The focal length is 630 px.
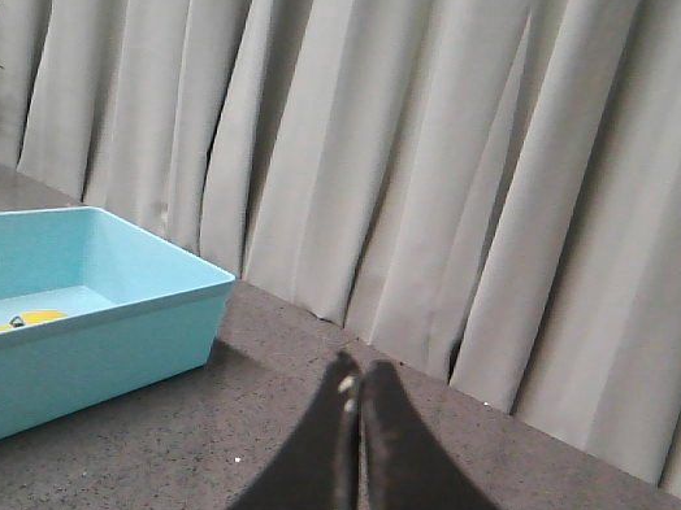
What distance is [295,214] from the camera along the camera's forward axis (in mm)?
843

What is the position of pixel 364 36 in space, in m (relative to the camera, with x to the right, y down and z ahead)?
(0.029, -0.259, 0.747)

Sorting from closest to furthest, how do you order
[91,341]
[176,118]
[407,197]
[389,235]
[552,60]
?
[91,341], [552,60], [407,197], [389,235], [176,118]

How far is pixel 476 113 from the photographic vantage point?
679 millimetres

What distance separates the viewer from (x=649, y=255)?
622mm

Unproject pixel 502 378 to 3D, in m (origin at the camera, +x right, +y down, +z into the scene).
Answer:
(0.183, 0.140, 0.722)

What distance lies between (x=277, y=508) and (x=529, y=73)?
0.658 m

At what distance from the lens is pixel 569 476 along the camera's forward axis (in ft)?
2.084

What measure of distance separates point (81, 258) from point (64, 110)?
42.1 cm

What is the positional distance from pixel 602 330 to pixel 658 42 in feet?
0.963

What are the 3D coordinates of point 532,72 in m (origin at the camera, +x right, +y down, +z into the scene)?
(0.201, -0.192, 0.655)

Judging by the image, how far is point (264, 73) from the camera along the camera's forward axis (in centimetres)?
84.3

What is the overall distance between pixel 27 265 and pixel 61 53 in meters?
0.485

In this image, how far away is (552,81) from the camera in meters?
0.628

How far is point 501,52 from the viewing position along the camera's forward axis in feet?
2.164

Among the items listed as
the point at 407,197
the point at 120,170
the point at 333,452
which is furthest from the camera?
the point at 120,170

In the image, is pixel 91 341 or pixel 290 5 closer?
pixel 91 341

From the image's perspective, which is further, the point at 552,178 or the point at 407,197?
the point at 407,197

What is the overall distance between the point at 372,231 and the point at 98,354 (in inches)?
14.90

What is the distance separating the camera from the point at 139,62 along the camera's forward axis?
96.3 cm

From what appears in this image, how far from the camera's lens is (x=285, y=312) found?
85.1 centimetres

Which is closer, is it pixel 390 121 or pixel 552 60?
pixel 552 60

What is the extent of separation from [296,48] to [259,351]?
0.390 m
